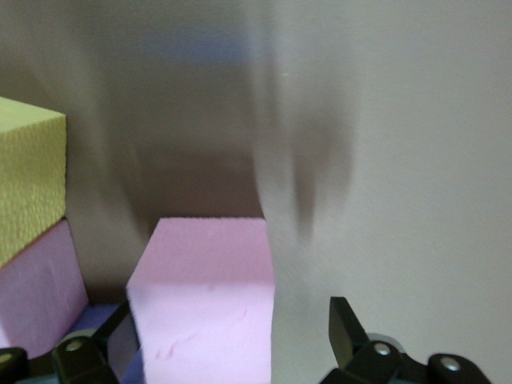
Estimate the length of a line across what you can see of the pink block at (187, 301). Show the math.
Actual size ≈ 5.8 cm
Edges: (129, 301), (273, 301)
Apparent size = 273 - 129 = 144 px
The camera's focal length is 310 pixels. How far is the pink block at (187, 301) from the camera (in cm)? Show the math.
Distance = focal length · actual size / apparent size = 310 · 5.8 / 144 = 12.5 cm
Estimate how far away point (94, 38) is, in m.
0.143
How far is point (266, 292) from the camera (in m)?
0.124
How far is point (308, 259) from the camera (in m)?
0.191
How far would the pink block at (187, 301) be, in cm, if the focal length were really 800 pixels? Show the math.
Distance = focal length · actual size / apparent size = 800 · 5.8 / 144 = 32.2 cm
